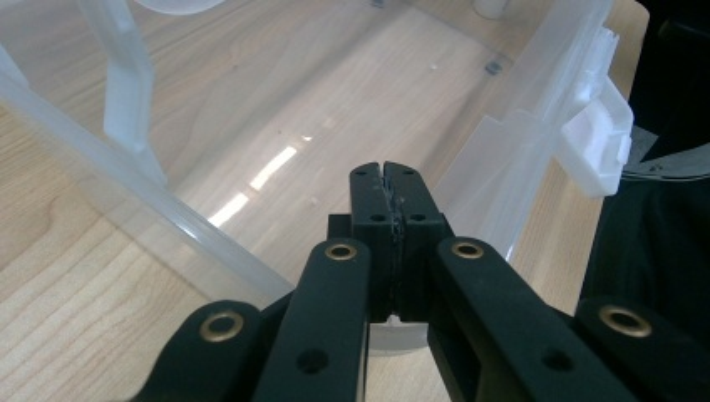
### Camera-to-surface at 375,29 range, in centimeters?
31 cm

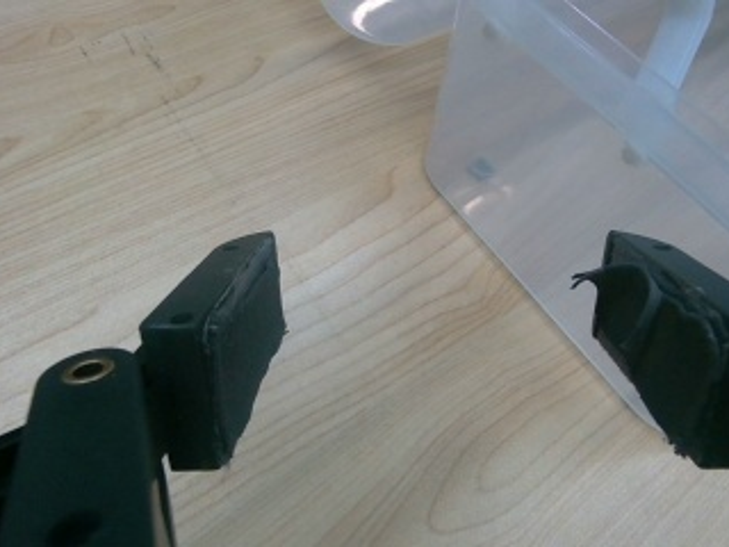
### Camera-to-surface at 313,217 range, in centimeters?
21 cm

